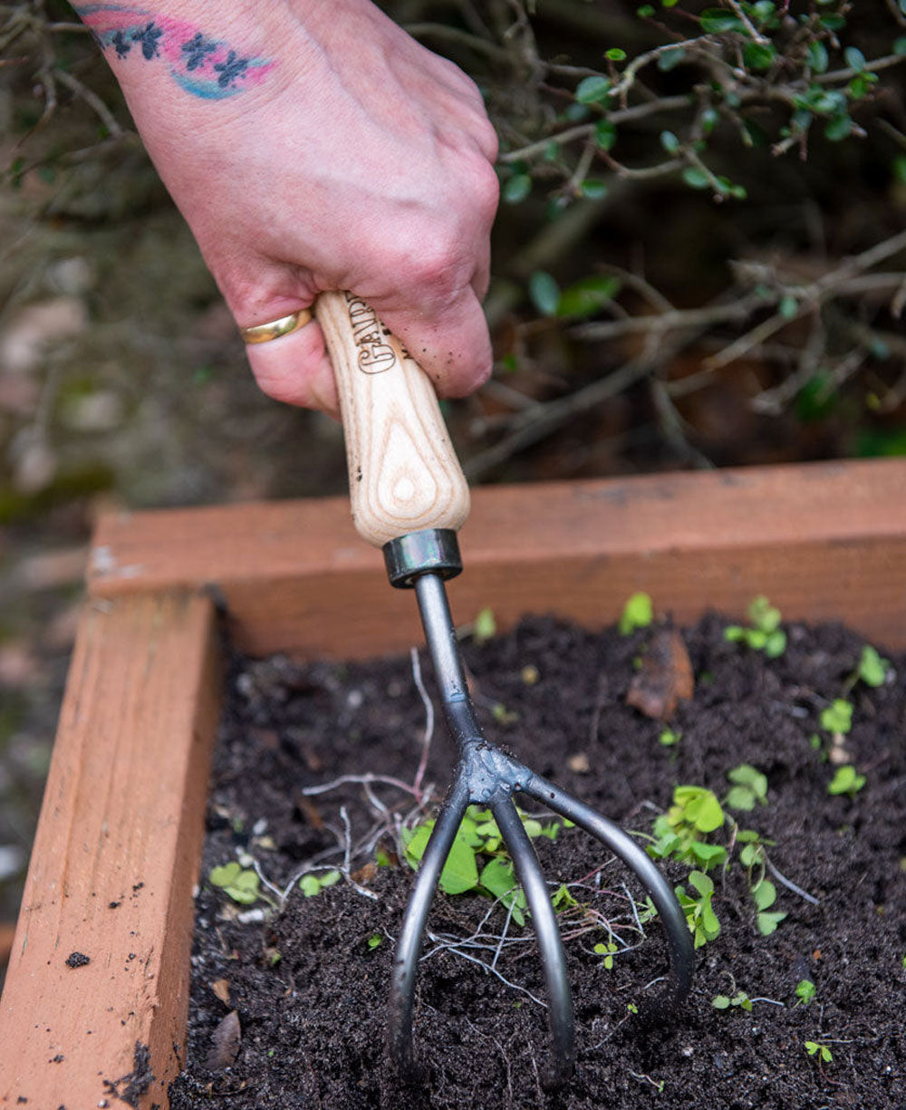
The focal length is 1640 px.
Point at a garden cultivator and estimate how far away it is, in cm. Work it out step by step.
Location: (423, 560)
Endpoints: (345, 294), (567, 1076)
Size in pixels = √((567 - 345)² + (1076 - 294)²) = 813 px
True size ≈ 21.3 cm
Distance from the camera = focal length · true size / size in pixels = 1640 · 21.3 / 813 = 43.0 cm
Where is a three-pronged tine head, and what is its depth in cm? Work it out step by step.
Location: (496, 794)
Endpoints: (428, 572), (566, 1078)
Size in pixels = √((566 - 428)² + (1078 - 572)²) = 524 px
True size ≈ 12.7 cm
Distance from the camera = focal length · true size / size in pixels = 1640 · 12.7 / 524 = 39.7 cm
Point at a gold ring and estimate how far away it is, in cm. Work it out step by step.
Location: (275, 327)
Endpoints: (242, 338), (311, 316)
Size in pixels = √((311 - 242)² + (338 - 316)²) = 72 px
True size ≈ 2.0 cm
Distance from the camera = focal length · true size / size in pixels = 1640 · 2.0 / 72 = 45.6 cm
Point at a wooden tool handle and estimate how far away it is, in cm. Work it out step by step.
Location: (390, 429)
Endpoints: (343, 294), (421, 528)
Size in pixels = √((421 - 343)² + (528 - 294)²) = 247 px
True size ≈ 6.6 cm
Distance from the camera = focal length · true size / size in pixels = 1640 · 6.6 / 247 = 43.8 cm
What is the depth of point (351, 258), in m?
0.43
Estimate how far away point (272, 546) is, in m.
0.55
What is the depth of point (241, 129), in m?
0.43
